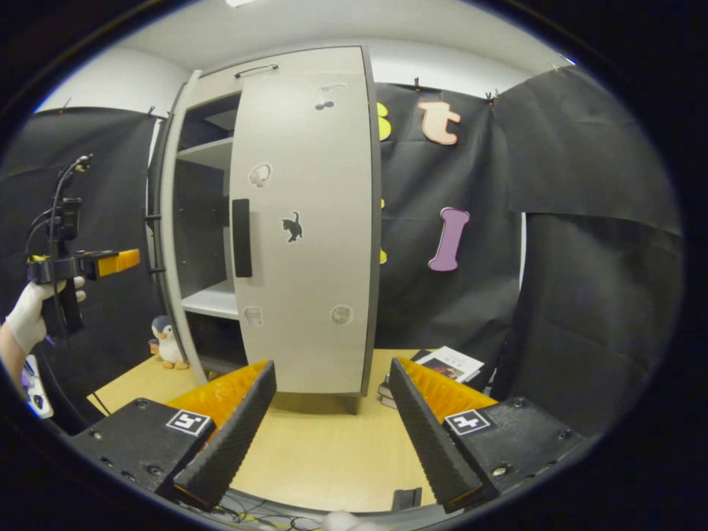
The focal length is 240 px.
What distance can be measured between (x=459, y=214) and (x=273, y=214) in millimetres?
783

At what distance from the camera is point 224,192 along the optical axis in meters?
0.704

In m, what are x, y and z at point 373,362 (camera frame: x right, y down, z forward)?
(0.083, 0.419, 0.839)

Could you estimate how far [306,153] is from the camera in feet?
1.224

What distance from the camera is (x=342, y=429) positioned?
1.551ft

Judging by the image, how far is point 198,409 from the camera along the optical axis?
70 mm

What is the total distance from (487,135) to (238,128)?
3.368 ft

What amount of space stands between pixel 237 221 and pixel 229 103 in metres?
0.445

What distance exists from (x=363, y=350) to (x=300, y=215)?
0.325 metres

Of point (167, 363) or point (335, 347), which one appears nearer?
point (335, 347)

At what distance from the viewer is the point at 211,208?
0.637 meters

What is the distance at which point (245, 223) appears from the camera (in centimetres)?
34.9

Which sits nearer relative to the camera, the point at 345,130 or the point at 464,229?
the point at 345,130

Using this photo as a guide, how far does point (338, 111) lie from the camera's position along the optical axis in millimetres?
356

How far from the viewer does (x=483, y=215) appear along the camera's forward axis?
0.891m

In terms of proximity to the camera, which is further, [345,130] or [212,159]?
[212,159]

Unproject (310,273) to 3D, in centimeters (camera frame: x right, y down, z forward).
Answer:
(-7.7, 1.6, 41.7)
